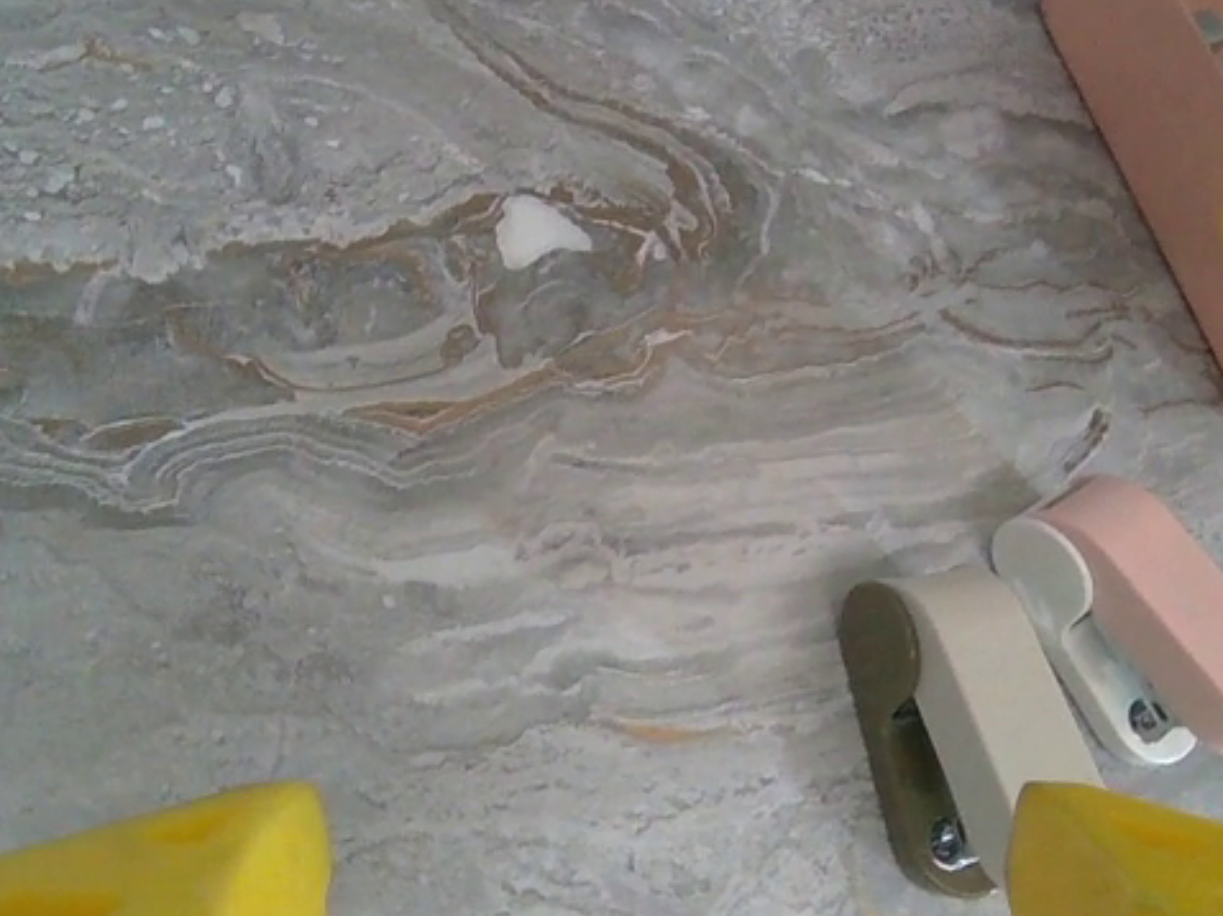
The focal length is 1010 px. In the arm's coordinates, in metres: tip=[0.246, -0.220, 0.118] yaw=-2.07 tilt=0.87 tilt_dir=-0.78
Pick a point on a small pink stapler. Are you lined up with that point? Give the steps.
Small pink stapler: at (1162, 653)
Going straight down, the gripper lands at: (497, 851)
Offset right in the picture ≈ 0.131 m
Offset up in the picture ≈ 0.038 m
Picture right, in the arm's axes = (cos(yaw), sin(yaw)) = (cos(-2.07), sin(-2.07)) = (-0.479, -0.878)
Picture up, in the arm's axes = (-sin(yaw), cos(yaw)) = (0.878, -0.479)
Move = offset right × picture right + offset up × picture up = 0.131 × (-0.479, -0.878) + 0.038 × (0.878, -0.479) = (-0.029, -0.133) m
Target = tip + move = (0.246, -0.220) + (-0.029, -0.133) = (0.217, -0.353) m
Distance to move = √((-0.029)² + (-0.133)²) = 0.136 m
Lined up (within 0.02 m)? 0.136 ≥ 0.02, so no
